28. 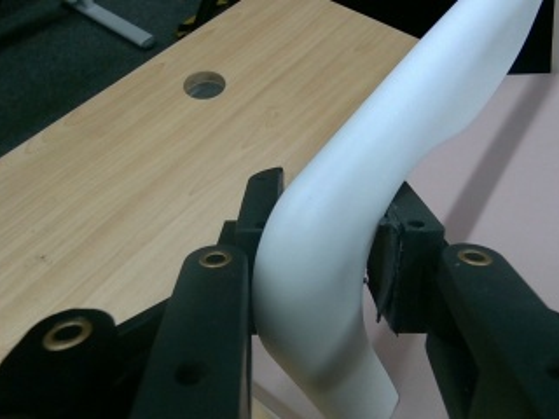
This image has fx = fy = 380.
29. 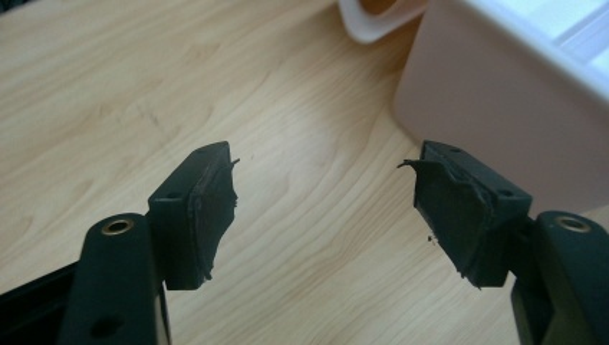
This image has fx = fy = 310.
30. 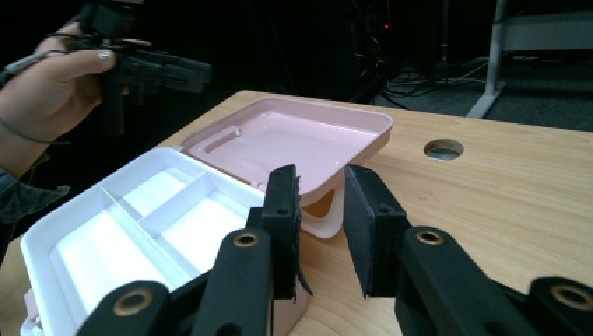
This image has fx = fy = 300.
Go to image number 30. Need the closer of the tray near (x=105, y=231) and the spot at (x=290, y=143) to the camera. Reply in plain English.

Of the spot at (x=290, y=143) and the tray near (x=105, y=231), the one nearer the lens is the tray near (x=105, y=231).

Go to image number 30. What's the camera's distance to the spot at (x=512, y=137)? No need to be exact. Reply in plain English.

The z-distance from the camera to the spot at (x=512, y=137) is 394 mm.

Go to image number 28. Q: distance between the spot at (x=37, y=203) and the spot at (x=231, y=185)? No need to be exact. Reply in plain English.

The distance of the spot at (x=37, y=203) from the spot at (x=231, y=185) is about 182 mm.

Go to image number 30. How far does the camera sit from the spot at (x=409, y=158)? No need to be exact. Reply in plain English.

The range from the camera to the spot at (x=409, y=158) is 417 mm.

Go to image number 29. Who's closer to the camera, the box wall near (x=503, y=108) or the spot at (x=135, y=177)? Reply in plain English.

Of the two, the box wall near (x=503, y=108) and the spot at (x=135, y=177), the one nearest the camera is the box wall near (x=503, y=108).

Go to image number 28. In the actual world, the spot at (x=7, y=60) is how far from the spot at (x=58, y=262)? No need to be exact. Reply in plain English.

The spot at (x=7, y=60) and the spot at (x=58, y=262) are 1538 mm apart.

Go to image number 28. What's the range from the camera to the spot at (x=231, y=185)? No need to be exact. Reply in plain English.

The camera's distance to the spot at (x=231, y=185) comes out to 378 mm.

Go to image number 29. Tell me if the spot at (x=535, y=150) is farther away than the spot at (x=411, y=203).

no

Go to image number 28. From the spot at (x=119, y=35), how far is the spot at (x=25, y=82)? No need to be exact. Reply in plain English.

As the crow flies, the spot at (x=119, y=35) to the spot at (x=25, y=82) is 395 mm.

